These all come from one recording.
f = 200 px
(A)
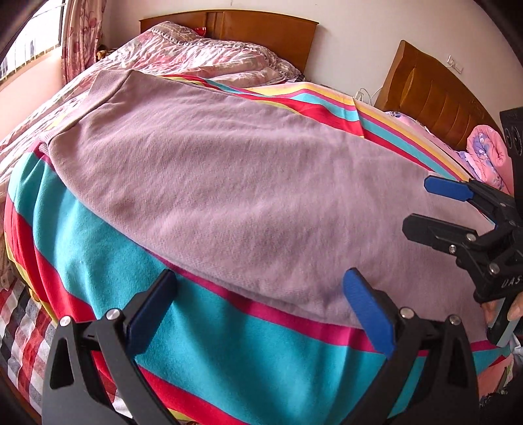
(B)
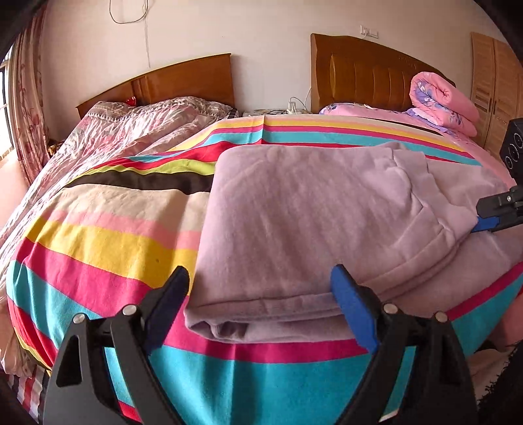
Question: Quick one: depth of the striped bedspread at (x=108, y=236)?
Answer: roughly 16.9 centimetres

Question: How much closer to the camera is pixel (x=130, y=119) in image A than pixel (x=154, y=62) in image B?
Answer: 93.3 centimetres

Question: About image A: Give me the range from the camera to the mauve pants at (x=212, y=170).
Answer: roughly 13.5 centimetres

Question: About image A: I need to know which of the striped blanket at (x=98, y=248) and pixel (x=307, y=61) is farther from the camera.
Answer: pixel (x=307, y=61)

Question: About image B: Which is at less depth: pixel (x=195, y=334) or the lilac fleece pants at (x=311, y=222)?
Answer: pixel (x=195, y=334)

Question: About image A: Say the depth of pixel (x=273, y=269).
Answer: roughly 10.8 centimetres

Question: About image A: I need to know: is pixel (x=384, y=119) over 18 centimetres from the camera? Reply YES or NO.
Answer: YES

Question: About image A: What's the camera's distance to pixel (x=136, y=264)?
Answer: roughly 10.4 centimetres

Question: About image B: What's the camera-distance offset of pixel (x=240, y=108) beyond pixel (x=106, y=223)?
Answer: roughly 127.1 centimetres

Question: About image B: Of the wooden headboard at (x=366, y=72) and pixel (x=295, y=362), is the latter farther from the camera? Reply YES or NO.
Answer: NO

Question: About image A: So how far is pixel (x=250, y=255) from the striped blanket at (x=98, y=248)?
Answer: roughly 10.3 centimetres

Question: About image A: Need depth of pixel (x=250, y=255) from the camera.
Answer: roughly 11.0 centimetres

